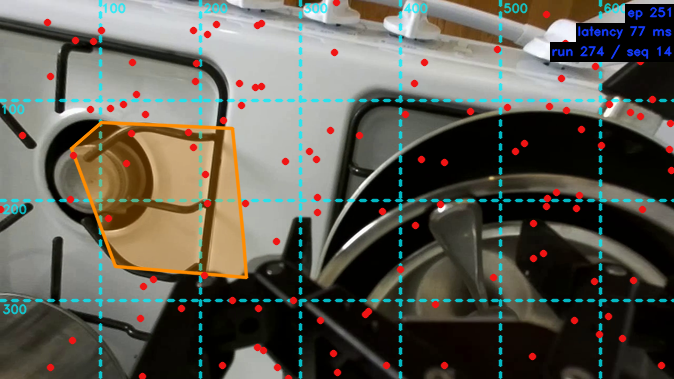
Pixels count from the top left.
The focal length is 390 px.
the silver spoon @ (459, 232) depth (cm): 17
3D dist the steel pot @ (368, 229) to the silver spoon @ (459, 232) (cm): 4
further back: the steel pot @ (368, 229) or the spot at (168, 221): spot at (168, 221)
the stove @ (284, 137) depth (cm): 31
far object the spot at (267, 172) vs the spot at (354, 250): spot at (267, 172)
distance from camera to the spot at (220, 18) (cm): 31
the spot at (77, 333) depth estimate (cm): 31
